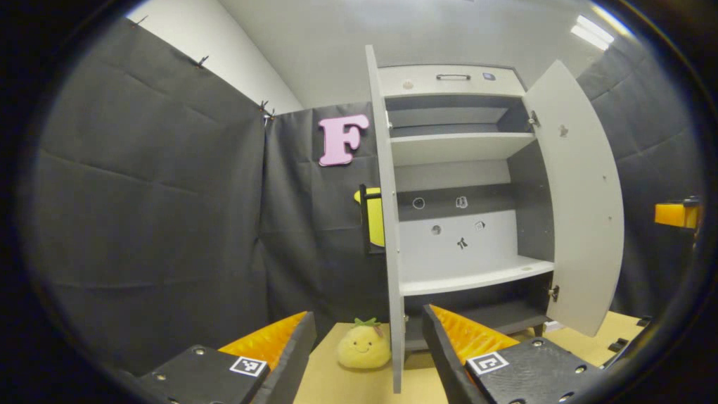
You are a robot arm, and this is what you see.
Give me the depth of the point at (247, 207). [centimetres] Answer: Its depth is about 108.8 centimetres.
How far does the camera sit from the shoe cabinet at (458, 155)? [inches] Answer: Its depth is about 29.4 inches.
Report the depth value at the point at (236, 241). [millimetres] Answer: The camera is 958 millimetres from the point at (236, 241).
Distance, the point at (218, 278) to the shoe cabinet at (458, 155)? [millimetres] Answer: The distance is about 1130 millimetres.
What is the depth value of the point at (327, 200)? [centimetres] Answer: 118.9 centimetres from the camera.
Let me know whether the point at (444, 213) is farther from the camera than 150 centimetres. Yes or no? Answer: No.
